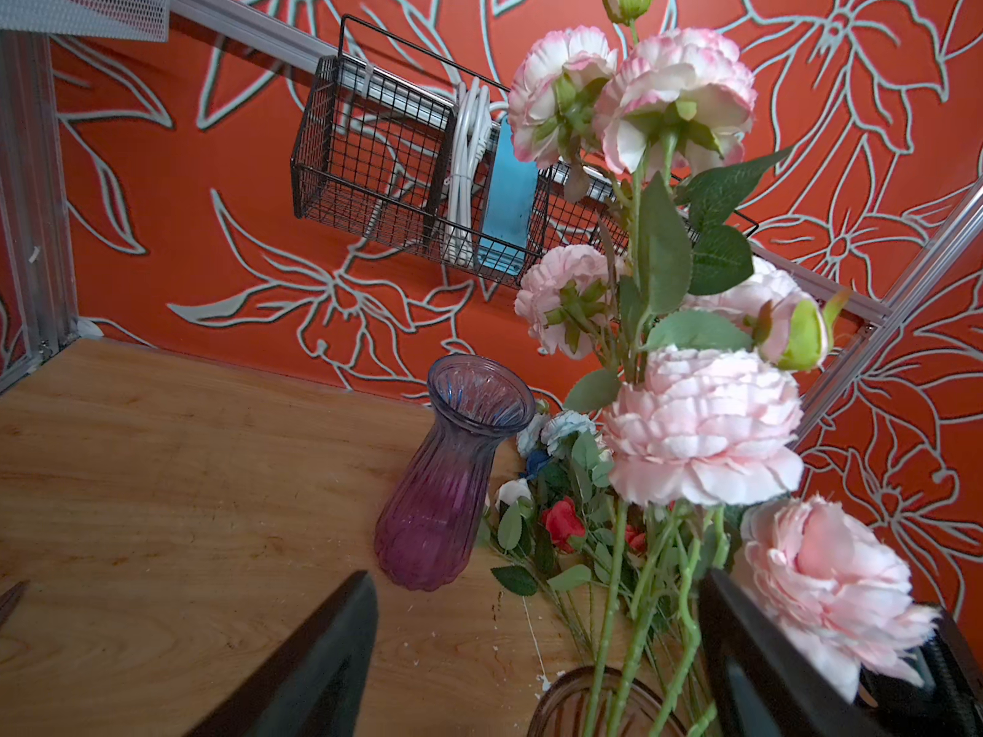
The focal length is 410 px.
<question>Suppose the camera were aimed squarely at the stem at (690, 559). Which way, left or right, should it pan to center the purple vase at (481, 400)?</question>
<answer>left</answer>
<question>With equal real widths, which would appear narrower in the image: the stem at (690, 559) or the purple vase at (481, 400)?</question>
<answer>the purple vase</answer>
<question>If something moved straight from the lens to each object at the same pace, which trip, to the stem at (690, 559) or the purple vase at (481, 400), would be quicker?</question>
<answer>the stem</answer>
<question>Which way would a fan aimed from the purple vase at (481, 400) at the stem at (690, 559) push the air, right or left as seen by the camera?</question>
<answer>right</answer>
<question>If you rotated this photo by 180 degrees, would the purple vase at (481, 400) be the higher of the two, compared with the stem at (690, 559)?</question>
<answer>no</answer>
